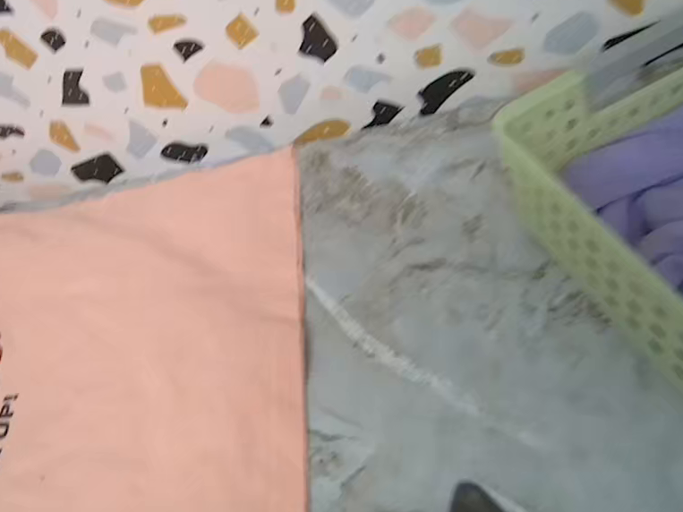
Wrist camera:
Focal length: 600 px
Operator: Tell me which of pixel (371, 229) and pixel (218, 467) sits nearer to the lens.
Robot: pixel (218, 467)
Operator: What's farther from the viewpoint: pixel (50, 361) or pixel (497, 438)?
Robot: pixel (50, 361)
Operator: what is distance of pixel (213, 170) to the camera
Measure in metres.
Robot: about 0.549 m
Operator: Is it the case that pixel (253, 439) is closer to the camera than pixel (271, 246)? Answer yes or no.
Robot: yes
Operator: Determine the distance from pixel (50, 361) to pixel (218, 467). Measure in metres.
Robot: about 0.179 m
